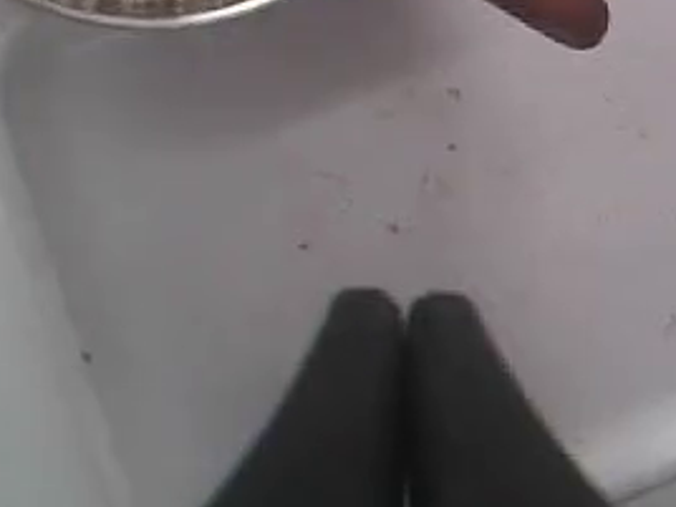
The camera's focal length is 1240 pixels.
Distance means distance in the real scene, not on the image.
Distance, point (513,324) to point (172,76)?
0.127 meters
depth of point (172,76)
0.362 meters
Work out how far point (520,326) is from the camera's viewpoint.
0.384 meters
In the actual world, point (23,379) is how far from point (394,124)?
0.129 meters
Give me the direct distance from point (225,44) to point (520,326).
0.124 meters
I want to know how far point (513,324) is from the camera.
0.383 meters
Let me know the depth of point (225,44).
0.363 meters
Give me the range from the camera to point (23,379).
0.365 meters
